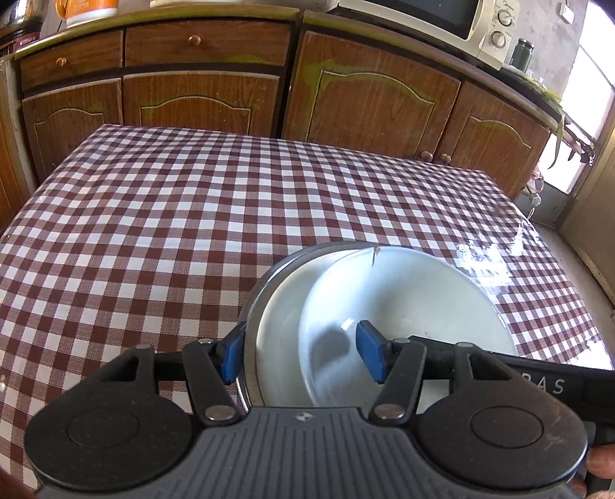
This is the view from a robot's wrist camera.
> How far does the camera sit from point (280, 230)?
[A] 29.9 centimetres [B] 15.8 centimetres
[A] 29.9 centimetres
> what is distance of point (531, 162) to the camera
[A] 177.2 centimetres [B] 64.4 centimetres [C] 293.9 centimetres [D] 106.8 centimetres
[B] 64.4 centimetres
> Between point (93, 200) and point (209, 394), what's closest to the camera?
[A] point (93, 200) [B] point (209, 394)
[B] point (209, 394)
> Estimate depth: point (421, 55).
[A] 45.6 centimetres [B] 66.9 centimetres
[A] 45.6 centimetres
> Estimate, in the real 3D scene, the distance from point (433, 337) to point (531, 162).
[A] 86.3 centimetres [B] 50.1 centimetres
[A] 86.3 centimetres
